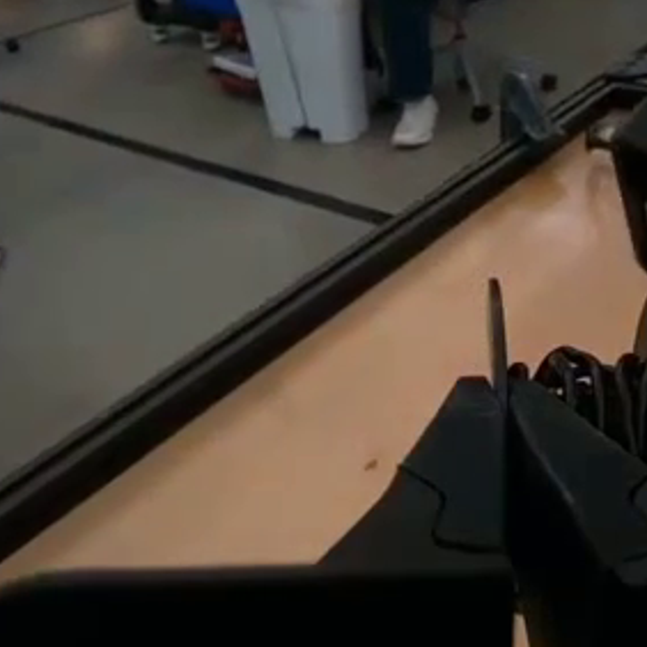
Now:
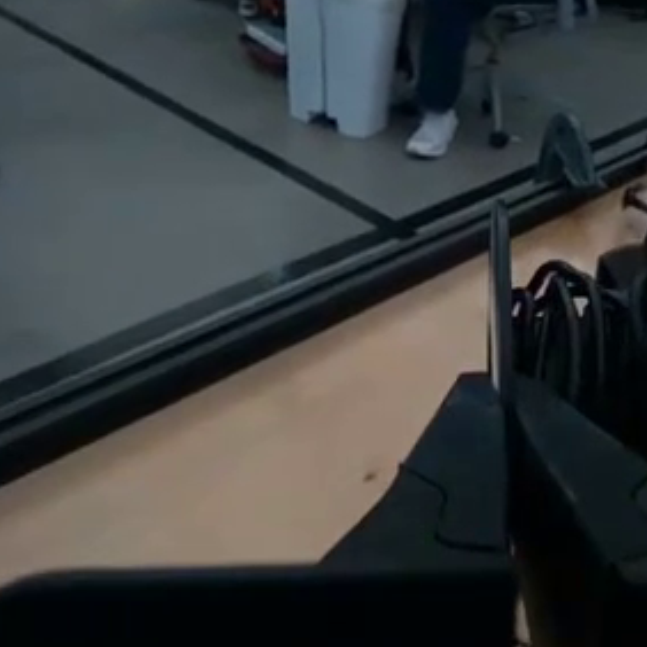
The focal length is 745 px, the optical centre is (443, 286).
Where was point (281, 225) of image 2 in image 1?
[281, 246]
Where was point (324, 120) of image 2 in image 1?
[307, 133]
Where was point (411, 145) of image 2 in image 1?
[397, 138]
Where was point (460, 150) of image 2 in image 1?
[445, 132]
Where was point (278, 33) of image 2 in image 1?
[244, 58]
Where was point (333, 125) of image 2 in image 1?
[317, 135]
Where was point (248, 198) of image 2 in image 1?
[249, 226]
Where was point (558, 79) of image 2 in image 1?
[528, 40]
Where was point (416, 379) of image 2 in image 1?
[404, 363]
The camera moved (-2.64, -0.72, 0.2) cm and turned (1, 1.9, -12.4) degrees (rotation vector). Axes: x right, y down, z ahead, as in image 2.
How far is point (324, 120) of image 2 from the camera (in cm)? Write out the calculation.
In image 1: (307, 133)
Lens distortion: small
Without the rotation = (307, 133) rotated by (-1, -1.9, 12.4) degrees = (317, 117)
Shift in x = 317 - 324 = -7 px, too small to triangulate
Depth by eye ~ 278.2 cm
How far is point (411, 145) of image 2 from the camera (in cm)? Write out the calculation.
In image 1: (397, 138)
Lens distortion: small
Without the rotation = (397, 138) rotated by (-1, -1.9, 12.4) degrees = (404, 142)
Shift in x = 404 - 411 = -7 px, too small to triangulate
Depth by eye ~ 258.9 cm
